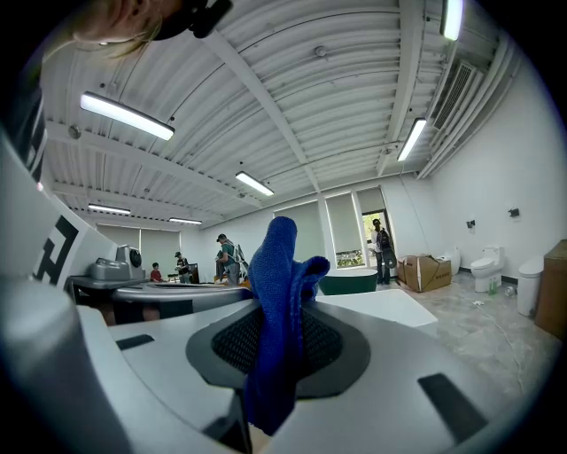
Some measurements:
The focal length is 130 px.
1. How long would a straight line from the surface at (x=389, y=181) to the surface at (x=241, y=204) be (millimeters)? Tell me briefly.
The surface at (x=241, y=204) lies at a distance from the surface at (x=389, y=181) of about 4392 millimeters.
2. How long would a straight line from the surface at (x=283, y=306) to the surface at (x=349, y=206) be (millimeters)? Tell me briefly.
The surface at (x=349, y=206) lies at a distance from the surface at (x=283, y=306) of about 3959 millimeters.
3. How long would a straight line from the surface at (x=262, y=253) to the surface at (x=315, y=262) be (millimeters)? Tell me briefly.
The surface at (x=315, y=262) lies at a distance from the surface at (x=262, y=253) of about 42 millimeters.
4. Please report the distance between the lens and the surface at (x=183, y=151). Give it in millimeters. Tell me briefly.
The estimated depth of the surface at (x=183, y=151) from the camera is 1641 millimeters.
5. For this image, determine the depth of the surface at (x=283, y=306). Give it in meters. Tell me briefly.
The depth of the surface at (x=283, y=306) is 0.090 meters.
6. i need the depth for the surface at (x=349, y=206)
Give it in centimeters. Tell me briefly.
The estimated depth of the surface at (x=349, y=206) from the camera is 345.4 centimeters.
